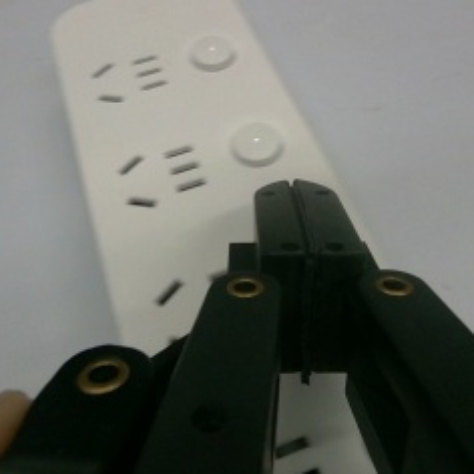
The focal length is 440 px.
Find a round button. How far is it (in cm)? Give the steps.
Location: (256, 143)
Endpoints: (231, 144), (282, 144)
Span in the image = 282 - 231 = 51 px
Actual span ≈ 1.5 cm
Depth = focal length · actual span / span in the image = 440 · 1.5 / 51 = 12.9 cm
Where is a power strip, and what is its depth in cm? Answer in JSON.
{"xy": [137, 121], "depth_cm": 14.1}
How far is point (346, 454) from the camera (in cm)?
8.4
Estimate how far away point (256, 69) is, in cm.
15.1
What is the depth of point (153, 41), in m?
0.16
